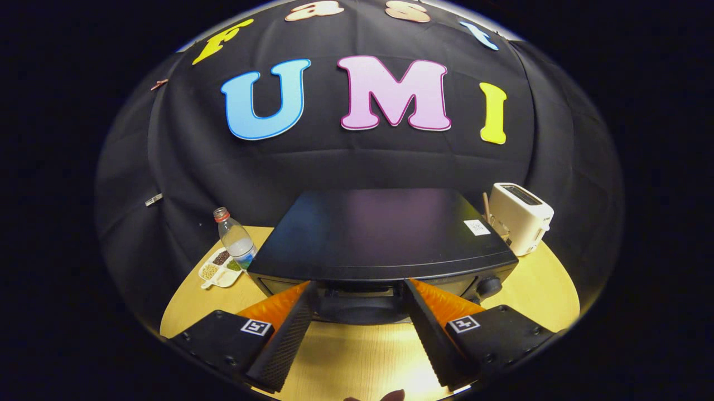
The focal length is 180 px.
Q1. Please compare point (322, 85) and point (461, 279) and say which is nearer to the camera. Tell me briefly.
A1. point (461, 279)

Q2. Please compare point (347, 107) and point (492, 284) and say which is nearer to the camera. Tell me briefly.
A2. point (492, 284)

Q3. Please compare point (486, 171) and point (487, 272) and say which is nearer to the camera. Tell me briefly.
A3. point (487, 272)

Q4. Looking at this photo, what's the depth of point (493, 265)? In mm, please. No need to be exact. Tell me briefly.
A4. About 139mm.

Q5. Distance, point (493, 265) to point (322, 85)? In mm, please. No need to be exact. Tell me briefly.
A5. Straight line: 618mm.

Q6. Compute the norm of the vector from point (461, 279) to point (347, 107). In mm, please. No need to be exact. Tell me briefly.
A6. About 548mm, straight-line.

